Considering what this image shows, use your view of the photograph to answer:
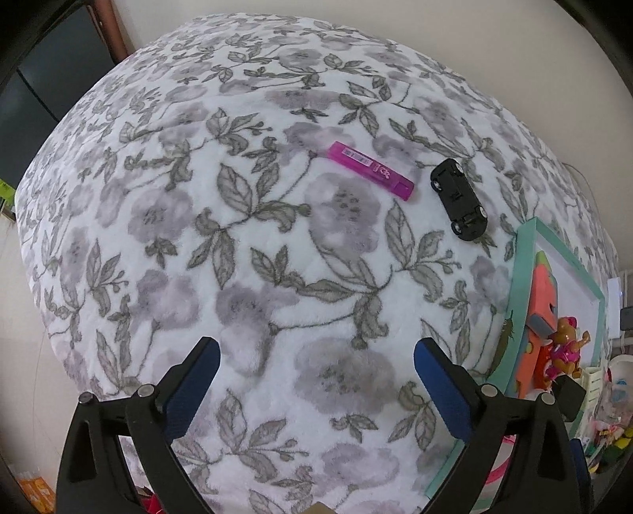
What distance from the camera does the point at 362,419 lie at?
152 mm

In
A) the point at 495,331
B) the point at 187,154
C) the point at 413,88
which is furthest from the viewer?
the point at 413,88

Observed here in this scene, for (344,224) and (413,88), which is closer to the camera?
(344,224)

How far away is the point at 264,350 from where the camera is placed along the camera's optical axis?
0.161m

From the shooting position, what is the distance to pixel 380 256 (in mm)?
179

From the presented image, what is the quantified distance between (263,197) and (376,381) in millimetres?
165

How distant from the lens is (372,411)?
0.154 meters

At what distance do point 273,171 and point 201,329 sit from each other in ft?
0.456

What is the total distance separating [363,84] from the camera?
8.91 inches

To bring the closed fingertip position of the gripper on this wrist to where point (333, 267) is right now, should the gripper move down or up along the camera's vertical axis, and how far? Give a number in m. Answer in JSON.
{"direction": "up", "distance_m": 0.038}

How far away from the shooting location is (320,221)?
18.3 centimetres

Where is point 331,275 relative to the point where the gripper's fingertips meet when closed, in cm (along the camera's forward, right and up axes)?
(4.4, 1.2, 3.2)

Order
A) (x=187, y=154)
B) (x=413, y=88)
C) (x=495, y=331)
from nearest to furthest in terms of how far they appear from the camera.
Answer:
(x=495, y=331), (x=187, y=154), (x=413, y=88)

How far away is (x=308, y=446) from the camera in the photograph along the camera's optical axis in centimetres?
14.6

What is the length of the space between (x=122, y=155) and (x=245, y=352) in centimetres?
26.7

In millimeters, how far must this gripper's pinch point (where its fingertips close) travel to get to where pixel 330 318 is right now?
39

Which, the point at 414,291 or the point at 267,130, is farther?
the point at 267,130

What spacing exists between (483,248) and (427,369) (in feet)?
0.501

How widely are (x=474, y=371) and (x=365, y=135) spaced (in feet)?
0.775

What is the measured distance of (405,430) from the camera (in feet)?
0.493

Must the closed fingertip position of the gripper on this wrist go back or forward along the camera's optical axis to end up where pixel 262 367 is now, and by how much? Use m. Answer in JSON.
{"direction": "forward", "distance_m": 0.027}

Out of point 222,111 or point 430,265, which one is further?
point 222,111

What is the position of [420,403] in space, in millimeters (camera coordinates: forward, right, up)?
(155, 81, -102)

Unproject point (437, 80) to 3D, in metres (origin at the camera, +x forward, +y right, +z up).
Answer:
(0.243, 0.181, 0.285)

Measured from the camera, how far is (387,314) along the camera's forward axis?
0.170 meters

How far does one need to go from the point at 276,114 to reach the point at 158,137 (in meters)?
0.138

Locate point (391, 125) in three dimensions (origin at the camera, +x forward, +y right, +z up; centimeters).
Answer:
(21.1, 7.9, 15.1)
